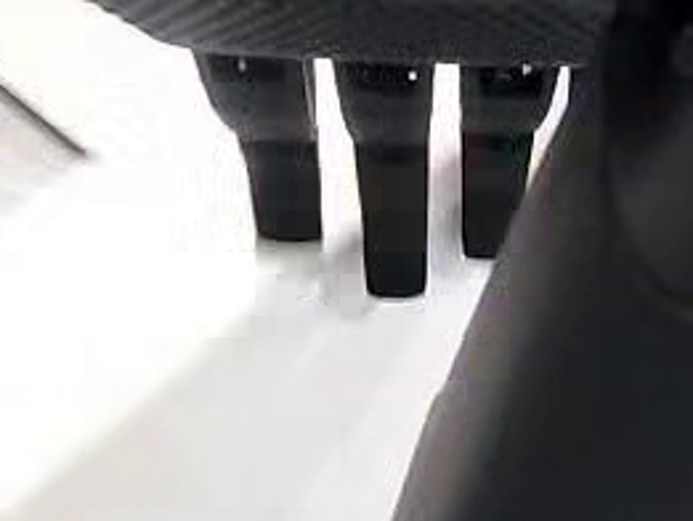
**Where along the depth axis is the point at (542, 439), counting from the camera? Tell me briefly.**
From the viewpoint of this photo, the point at (542, 439) is 7.3 centimeters away.

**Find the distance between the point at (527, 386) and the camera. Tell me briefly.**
From where the picture was taken, the point at (527, 386) is about 7.2 centimeters away.

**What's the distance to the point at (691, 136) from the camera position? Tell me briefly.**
Relative to the camera, the point at (691, 136) sits at a depth of 5.8 centimeters.

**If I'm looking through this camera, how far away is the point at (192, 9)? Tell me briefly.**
The depth of the point at (192, 9) is 7.3 centimeters.

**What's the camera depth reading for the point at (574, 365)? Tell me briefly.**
The point at (574, 365) lies at roughly 6.9 centimeters from the camera.

